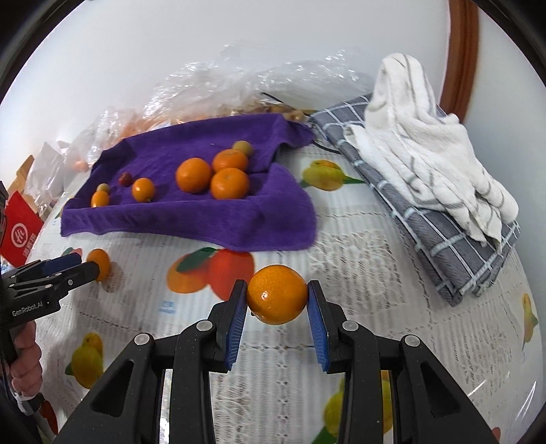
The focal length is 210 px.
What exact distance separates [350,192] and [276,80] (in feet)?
0.681

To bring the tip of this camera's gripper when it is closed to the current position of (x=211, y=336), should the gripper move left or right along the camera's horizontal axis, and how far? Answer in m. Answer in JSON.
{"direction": "left", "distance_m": 0.026}

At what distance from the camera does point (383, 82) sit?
9.37 inches

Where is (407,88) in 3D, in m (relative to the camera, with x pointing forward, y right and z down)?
(0.169, 0.154, -0.170)

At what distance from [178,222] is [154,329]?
0.338ft

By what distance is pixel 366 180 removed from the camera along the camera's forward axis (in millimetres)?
218

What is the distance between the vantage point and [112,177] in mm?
288

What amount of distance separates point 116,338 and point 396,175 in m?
0.318

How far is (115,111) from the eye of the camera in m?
0.316

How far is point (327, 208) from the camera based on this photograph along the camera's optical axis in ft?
0.691

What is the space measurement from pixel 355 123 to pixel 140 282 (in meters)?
0.335

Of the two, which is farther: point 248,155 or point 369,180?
point 248,155

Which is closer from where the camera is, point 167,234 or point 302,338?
point 302,338

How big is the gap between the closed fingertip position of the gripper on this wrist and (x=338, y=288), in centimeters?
5.5

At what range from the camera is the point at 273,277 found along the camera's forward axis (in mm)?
106

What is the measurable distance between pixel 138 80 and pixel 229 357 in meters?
0.568

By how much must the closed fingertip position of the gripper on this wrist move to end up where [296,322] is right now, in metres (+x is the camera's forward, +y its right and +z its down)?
(0.015, 0.013, 0.029)

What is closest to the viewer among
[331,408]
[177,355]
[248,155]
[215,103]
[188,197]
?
[177,355]

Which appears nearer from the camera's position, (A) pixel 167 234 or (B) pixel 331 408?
(B) pixel 331 408

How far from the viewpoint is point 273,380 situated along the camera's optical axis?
4.64 inches

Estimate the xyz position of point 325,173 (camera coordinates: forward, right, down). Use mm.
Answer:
(248, 60, -73)

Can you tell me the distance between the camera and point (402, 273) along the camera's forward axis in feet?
0.518

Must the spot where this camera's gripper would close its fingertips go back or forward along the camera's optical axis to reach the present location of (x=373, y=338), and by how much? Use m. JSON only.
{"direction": "back", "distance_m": 0.063}

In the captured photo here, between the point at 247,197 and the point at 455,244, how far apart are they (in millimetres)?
194

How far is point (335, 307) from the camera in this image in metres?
0.090

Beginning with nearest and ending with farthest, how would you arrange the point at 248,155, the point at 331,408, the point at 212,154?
the point at 331,408 → the point at 248,155 → the point at 212,154

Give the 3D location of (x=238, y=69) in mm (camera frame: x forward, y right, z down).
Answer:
(283, -69, -287)
